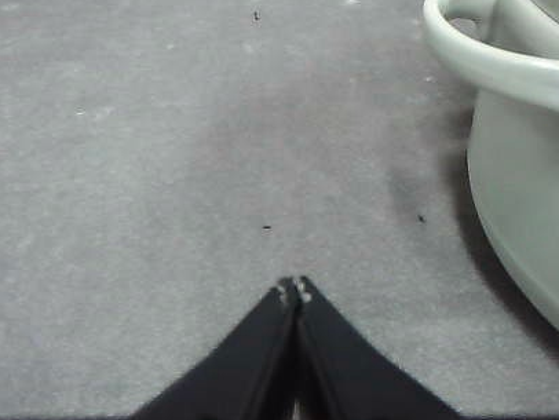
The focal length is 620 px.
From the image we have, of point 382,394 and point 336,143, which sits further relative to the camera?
point 336,143

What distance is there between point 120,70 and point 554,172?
31.8 centimetres

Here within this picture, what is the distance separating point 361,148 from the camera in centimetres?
34.0

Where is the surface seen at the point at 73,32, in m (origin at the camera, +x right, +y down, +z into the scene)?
(-0.160, -0.138, 0.484)

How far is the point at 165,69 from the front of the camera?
426 millimetres

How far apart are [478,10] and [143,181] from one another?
0.196 m

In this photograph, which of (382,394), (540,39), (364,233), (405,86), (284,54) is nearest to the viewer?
(382,394)

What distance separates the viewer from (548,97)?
0.160 meters

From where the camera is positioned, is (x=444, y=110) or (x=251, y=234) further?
(x=444, y=110)

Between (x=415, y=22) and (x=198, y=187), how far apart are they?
22.7 cm

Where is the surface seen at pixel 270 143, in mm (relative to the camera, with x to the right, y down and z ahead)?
(-5, -37, 350)

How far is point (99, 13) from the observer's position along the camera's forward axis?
50.9 cm

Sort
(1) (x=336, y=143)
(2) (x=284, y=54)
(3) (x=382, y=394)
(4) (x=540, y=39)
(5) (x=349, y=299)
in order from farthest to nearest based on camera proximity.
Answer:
(2) (x=284, y=54) → (1) (x=336, y=143) → (5) (x=349, y=299) → (4) (x=540, y=39) → (3) (x=382, y=394)

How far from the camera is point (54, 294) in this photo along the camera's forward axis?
278mm

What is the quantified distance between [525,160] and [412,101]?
0.555ft

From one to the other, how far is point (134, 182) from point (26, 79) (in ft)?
0.515

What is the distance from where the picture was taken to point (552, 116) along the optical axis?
7.28 inches

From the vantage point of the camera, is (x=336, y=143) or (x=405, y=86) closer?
(x=336, y=143)

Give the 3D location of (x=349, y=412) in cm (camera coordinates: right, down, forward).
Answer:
(0.9, 2.5, 8.0)

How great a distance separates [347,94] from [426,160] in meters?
0.081

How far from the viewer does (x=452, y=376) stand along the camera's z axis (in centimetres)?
23.1

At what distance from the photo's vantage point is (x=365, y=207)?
0.995ft

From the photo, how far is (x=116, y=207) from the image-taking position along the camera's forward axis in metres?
0.319
